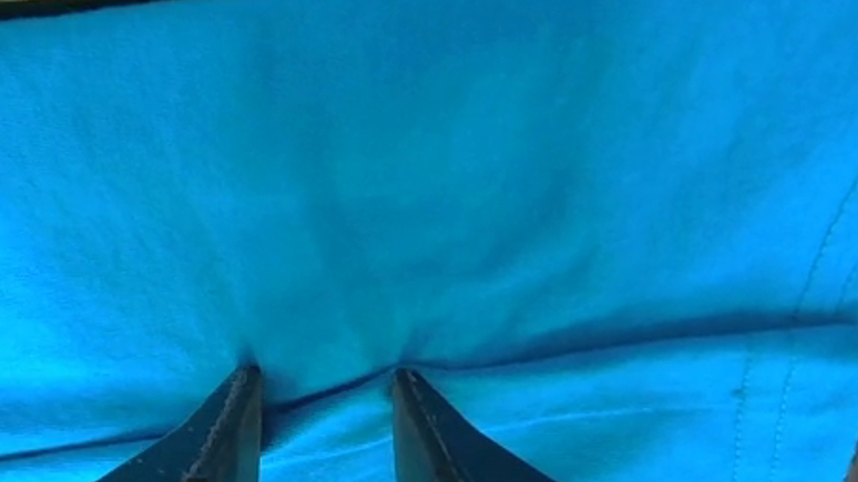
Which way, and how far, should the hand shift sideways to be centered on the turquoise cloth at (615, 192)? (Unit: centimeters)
4.8 cm right

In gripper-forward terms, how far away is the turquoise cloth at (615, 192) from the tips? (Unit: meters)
around 0.009 m

